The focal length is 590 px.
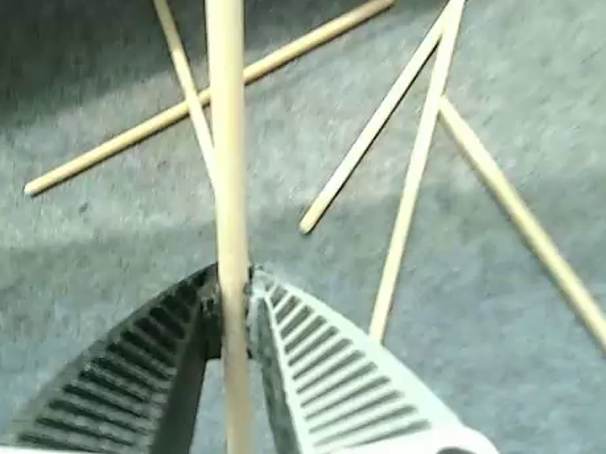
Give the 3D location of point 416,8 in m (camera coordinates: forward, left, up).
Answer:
(0.255, -0.049, 0.094)

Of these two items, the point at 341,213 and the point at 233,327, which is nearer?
the point at 233,327

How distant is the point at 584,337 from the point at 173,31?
218 millimetres

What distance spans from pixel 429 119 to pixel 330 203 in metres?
0.055

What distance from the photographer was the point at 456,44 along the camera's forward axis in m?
0.252

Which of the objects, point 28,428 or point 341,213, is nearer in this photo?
point 28,428

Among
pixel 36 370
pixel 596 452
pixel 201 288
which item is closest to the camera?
pixel 201 288

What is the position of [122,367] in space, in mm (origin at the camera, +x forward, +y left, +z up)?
(98, 30, -23)

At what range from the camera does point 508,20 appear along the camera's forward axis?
0.814 ft

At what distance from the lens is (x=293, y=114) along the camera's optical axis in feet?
0.864

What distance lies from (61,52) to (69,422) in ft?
0.804

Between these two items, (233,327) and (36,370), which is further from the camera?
(36,370)

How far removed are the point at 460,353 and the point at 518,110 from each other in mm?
101

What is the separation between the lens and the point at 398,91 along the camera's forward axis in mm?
256

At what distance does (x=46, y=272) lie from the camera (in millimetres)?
281

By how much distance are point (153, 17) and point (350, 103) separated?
10.5 centimetres

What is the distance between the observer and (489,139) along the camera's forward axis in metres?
0.248

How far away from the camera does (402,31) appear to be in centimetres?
25.6

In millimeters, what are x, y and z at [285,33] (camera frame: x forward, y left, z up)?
(265, 8, 87)

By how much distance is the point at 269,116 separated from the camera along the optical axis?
10.44 inches

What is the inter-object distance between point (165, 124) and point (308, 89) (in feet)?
0.227

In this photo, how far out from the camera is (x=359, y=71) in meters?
0.259

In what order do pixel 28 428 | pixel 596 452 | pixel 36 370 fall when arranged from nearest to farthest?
pixel 28 428 < pixel 596 452 < pixel 36 370
